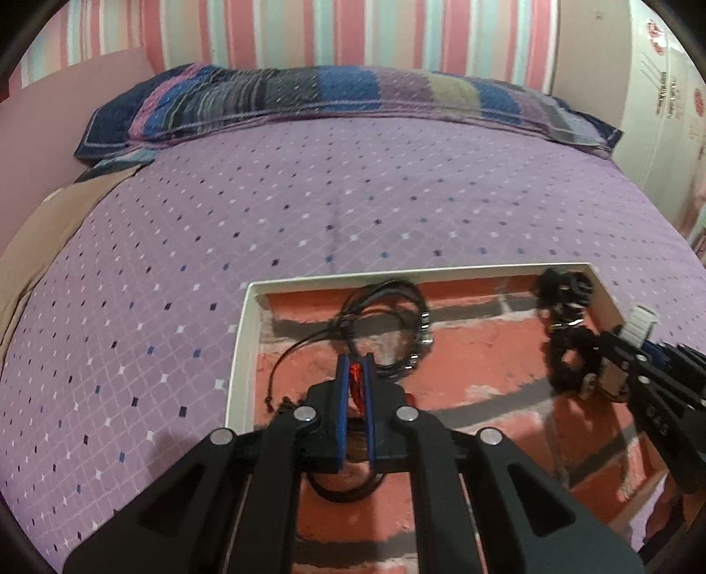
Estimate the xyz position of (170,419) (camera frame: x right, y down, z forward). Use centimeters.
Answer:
(-13.2, 9.4, 14.8)

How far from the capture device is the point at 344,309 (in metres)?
0.188

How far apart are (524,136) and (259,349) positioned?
94.9cm

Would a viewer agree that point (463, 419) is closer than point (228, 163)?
Yes

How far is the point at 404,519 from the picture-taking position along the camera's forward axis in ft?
0.369

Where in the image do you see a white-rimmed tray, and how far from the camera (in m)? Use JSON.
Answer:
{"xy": [240, 349], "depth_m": 0.157}

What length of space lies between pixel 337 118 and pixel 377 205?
1.566ft

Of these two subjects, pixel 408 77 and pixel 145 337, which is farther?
pixel 408 77

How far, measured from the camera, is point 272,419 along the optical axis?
6.10 inches

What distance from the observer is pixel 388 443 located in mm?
63

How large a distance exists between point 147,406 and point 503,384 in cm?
27.0

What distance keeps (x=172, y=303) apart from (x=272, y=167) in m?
0.294

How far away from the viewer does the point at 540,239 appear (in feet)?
0.918

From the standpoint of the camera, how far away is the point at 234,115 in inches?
24.13

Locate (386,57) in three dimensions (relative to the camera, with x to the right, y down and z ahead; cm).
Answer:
(16.3, -113.9, 96.2)

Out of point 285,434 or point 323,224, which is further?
point 323,224

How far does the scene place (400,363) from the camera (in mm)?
173

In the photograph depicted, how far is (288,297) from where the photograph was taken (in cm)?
20.0

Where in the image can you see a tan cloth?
(40, 233)
